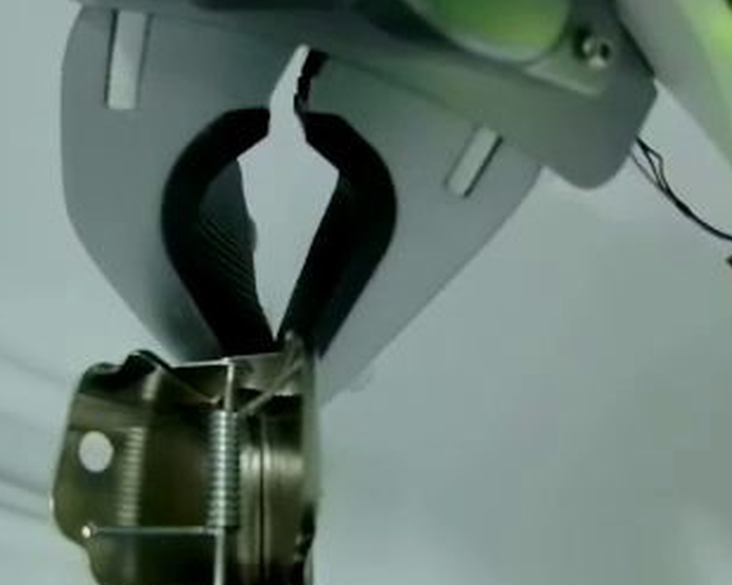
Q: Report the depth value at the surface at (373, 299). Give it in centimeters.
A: 8.9 centimeters
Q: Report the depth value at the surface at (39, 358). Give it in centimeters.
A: 50.1 centimeters
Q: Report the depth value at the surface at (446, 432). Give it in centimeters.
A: 44.0 centimeters
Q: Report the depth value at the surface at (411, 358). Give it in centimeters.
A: 53.3 centimeters
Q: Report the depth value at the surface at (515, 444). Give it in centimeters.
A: 38.9 centimeters
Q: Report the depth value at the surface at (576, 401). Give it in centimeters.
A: 38.1 centimeters
